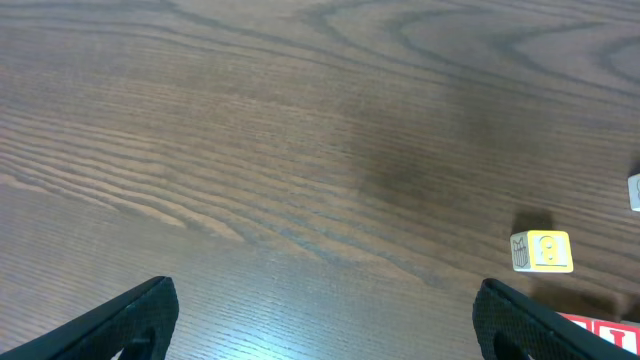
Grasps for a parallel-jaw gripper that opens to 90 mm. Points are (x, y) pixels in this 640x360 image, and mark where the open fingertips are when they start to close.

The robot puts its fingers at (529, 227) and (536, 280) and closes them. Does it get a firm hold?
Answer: Yes

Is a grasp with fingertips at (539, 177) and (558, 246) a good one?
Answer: No

